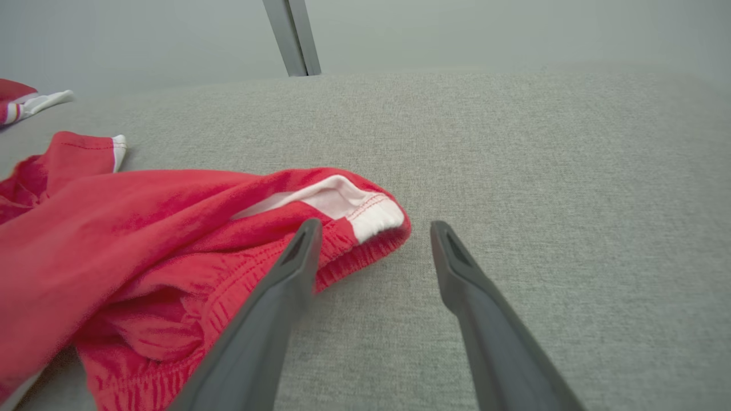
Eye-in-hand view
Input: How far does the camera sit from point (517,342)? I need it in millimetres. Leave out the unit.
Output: 61
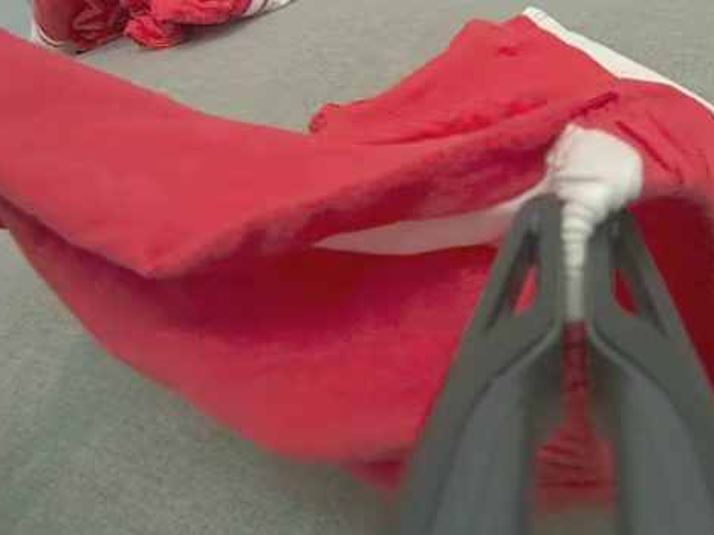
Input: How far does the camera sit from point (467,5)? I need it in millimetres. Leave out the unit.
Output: 496
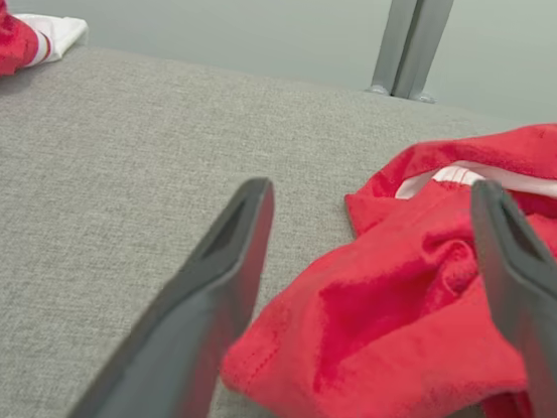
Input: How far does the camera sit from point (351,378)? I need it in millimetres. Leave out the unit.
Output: 139
